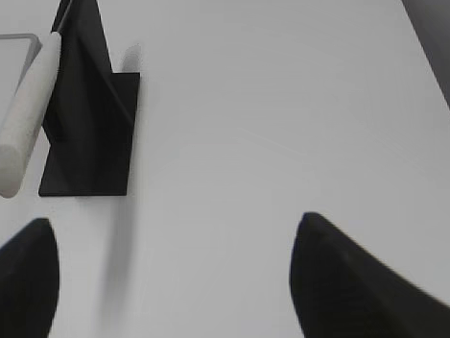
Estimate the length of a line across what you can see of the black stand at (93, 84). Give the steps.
Physical size ≈ 16.7 cm
Edges: (82, 195), (100, 16)
Size in the image = sqrt((100 - 82)^2 + (195 - 16)^2) = 180 px
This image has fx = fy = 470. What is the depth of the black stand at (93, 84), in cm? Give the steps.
Depth = focal length * physical size / size in the image = 470 * 16.7 / 180 = 43.6 cm
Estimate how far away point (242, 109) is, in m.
0.47
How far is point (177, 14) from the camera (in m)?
0.57
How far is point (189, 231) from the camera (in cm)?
38.7
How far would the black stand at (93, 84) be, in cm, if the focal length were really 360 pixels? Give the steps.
Depth = focal length * physical size / size in the image = 360 * 16.7 / 180 = 33.4 cm
